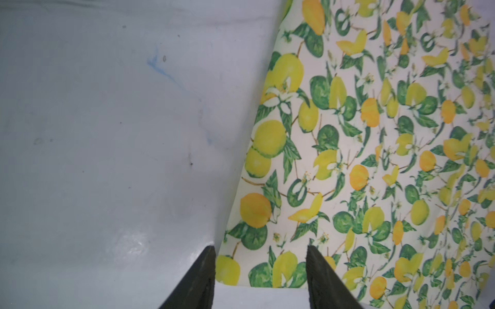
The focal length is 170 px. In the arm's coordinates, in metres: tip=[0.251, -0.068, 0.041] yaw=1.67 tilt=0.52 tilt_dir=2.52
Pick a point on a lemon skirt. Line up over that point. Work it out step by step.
Lemon skirt: at (368, 180)
Where the gripper would land: (238, 226)
Offset right in the picture ≈ 0.127 m
Offset up in the picture ≈ 0.022 m
Picture right, in the arm's axes = (cos(yaw), sin(yaw)) = (cos(1.67), sin(1.67)) = (-0.099, 0.995)
Picture up, in the arm's axes = (-sin(yaw), cos(yaw)) = (-0.995, -0.099)
Move = offset right × picture right + offset up × picture up = 0.127 × (-0.099, 0.995) + 0.022 × (-0.995, -0.099) = (-0.034, 0.124) m
New position = tip + move = (0.251, -0.068) + (-0.034, 0.124) = (0.217, 0.056) m
Length of the move = √((-0.034)² + 0.124²) = 0.129 m
Lined up before moving (within 0.02 m)? 0.129 ≥ 0.02, so no
